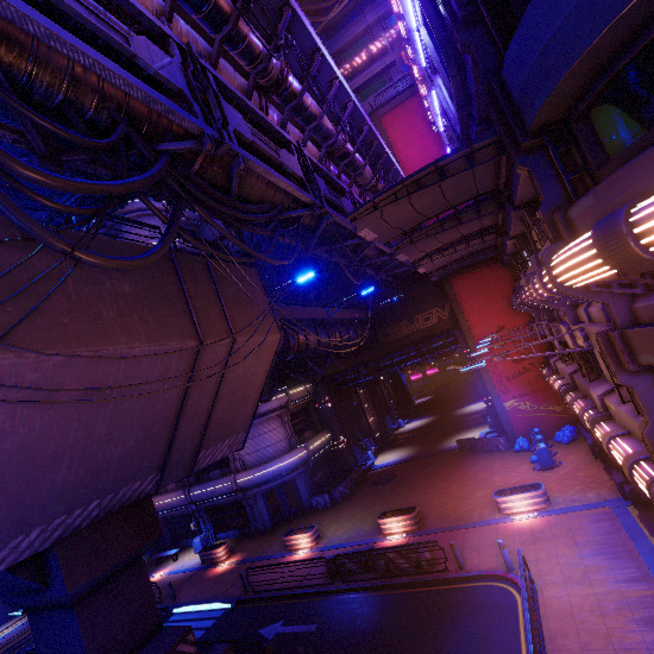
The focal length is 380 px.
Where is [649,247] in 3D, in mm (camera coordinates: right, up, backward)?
(4168, 1012, -5152)

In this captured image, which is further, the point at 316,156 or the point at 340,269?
the point at 340,269

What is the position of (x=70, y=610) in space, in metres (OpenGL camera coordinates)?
(-5.99, -6.63, -8.41)

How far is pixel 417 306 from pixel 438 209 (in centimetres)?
1828

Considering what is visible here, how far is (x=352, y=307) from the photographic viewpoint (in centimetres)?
3295

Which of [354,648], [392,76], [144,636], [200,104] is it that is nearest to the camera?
[200,104]

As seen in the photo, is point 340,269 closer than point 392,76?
Yes

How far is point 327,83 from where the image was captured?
13.9 m

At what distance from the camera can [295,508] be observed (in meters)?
28.4

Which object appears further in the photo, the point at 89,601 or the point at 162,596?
the point at 162,596

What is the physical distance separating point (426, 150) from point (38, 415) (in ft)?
94.1

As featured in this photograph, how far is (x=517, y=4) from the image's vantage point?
743cm

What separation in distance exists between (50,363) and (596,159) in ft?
33.8

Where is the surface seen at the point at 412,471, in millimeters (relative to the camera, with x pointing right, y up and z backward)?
(6466, -11133, -29106)

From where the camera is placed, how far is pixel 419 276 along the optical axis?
3026 cm

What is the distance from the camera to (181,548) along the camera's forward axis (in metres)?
30.5

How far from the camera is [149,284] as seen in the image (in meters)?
9.25

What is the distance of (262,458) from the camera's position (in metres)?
27.9

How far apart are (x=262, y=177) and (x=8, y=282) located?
6.46m

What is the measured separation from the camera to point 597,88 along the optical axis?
6268 millimetres

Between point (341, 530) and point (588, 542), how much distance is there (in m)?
13.0

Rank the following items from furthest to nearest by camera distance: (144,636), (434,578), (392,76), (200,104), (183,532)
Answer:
(392,76) → (183,532) → (434,578) → (144,636) → (200,104)

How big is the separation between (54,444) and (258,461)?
22.0 m
